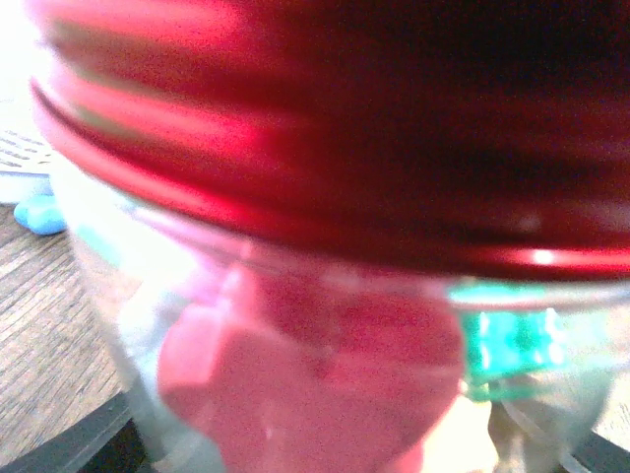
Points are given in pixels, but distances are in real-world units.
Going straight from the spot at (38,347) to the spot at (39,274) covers 1.5 inches.
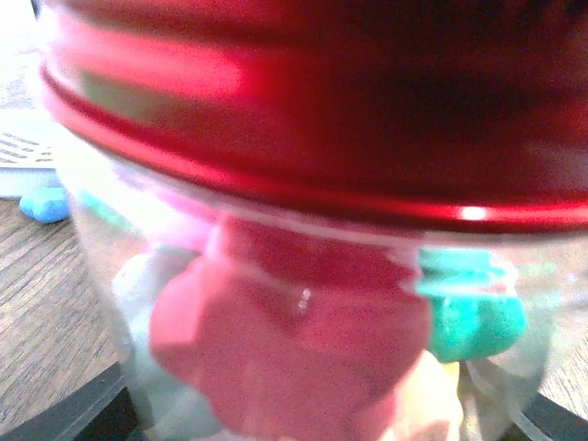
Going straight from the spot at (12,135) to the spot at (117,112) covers 3.1 inches.
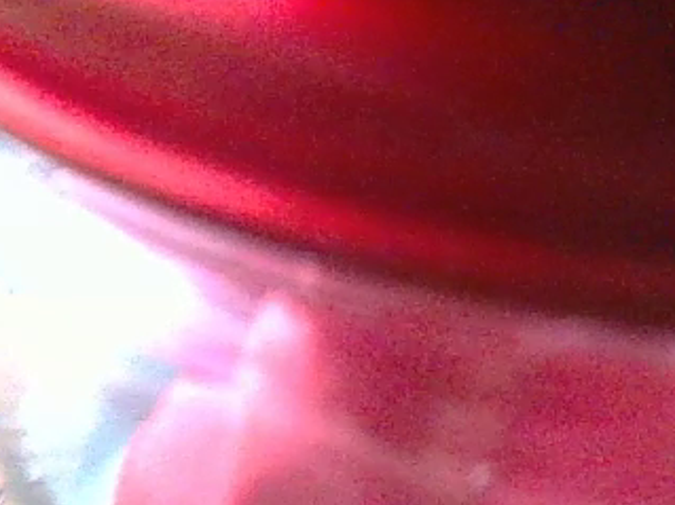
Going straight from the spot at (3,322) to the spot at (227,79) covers 2.9 inches.
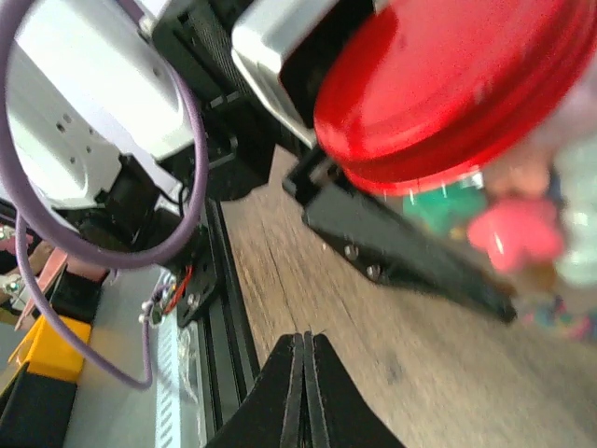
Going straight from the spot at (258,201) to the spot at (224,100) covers 7.0 inches.
